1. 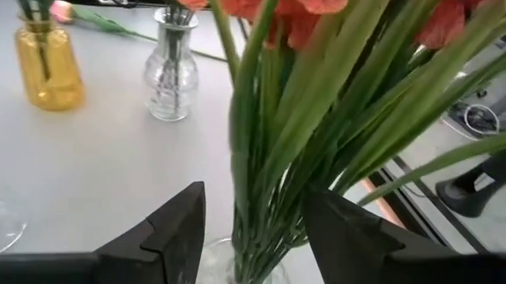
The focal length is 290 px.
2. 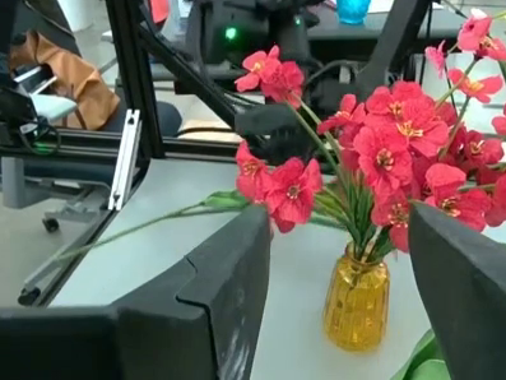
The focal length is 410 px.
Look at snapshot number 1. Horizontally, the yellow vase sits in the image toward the left.
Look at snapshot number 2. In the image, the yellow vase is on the right.
